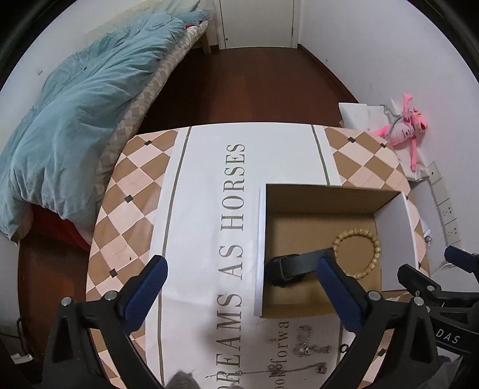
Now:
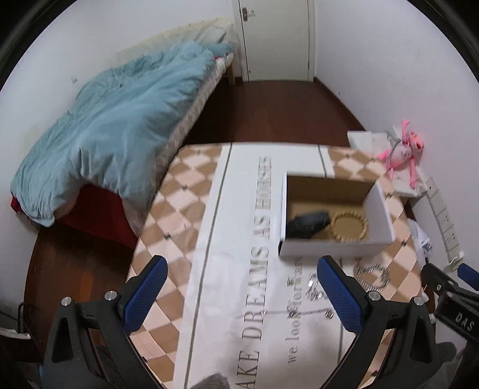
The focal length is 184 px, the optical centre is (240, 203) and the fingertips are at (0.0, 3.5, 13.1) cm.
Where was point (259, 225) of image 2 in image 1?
[227, 257]
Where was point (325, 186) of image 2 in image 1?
[324, 196]
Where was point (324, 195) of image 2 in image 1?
[322, 207]
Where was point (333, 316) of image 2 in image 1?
[326, 370]
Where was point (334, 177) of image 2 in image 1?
[338, 180]
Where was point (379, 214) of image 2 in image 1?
[401, 233]
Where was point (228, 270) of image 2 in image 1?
[189, 326]
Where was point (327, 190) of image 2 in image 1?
[326, 201]
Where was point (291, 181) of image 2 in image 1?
[273, 191]
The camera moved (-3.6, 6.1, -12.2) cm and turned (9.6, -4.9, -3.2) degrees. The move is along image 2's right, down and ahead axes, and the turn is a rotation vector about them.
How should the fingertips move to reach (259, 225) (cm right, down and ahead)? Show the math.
In image 1: (227, 257)
Lens distortion: small
Corrected for the turn = (227, 257) rotated by (-9.6, 4.9, 3.2) degrees = (238, 292)
Disparity in y = 292 − 225 = 67 px
Pixels from centre = 292 − 203 = 89 px
Depth = (focal length × move down − pixels from centre × move ahead) ÷ disparity = (184 × 6.1 − 89 × (-12.2)) ÷ 67 = (1122.4 − (-1085.8)) ÷ 67 = 2208.2 ÷ 67 = 33.0 cm
Right of the camera = (x − centre x) × depth ÷ focal length = (259 − 240) × 33.0 ÷ 184 = 3.4 cm
Down from the camera = (y − centre y) × depth ÷ focal length = (225 − 203) × 33.0 ÷ 184 = 3.9 cm
Offset = (right, down, depth) − fingertips = (3.4, 3.9, 33.0) − (0.0, 3.5, 13.1) = (3.4, 0.4, 19.9) cm
Would closing now pinch that exact spot? no
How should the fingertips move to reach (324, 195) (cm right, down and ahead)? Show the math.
In image 1: (322, 207)
Lens distortion: small
Corrected for the turn = (322, 207) rotated by (-9.6, 4.9, 3.2) degrees = (342, 245)
Disparity in y = 245 − 195 = 50 px
Pixels from centre = 245 − 203 = 42 px
Depth = (focal length × move down − pixels from centre × move ahead) ÷ disparity = (184 × 6.1 − 42 × (-12.2)) ÷ 50 = (1122.4 − (-512.4)) ÷ 50 = 1634.8 ÷ 50 = 32.7 cm
Right of the camera ≈ 15.9 cm
Down from the camera ≈ -1.5 cm
Offset = (right, down, depth) − fingertips = (15.9, -1.5, 32.7) − (0.0, 3.5, 13.1) = (15.9, -5.0, 19.6) cm
Would closing now pinch that exact spot? no
